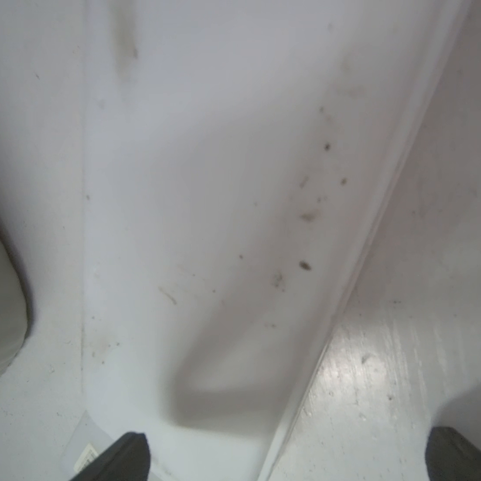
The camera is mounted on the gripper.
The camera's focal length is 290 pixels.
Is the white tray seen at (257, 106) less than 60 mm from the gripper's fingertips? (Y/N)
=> N
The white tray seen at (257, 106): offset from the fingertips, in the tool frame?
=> left: 5 mm; up: 89 mm; forward: 21 mm
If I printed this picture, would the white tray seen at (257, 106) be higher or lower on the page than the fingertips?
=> higher
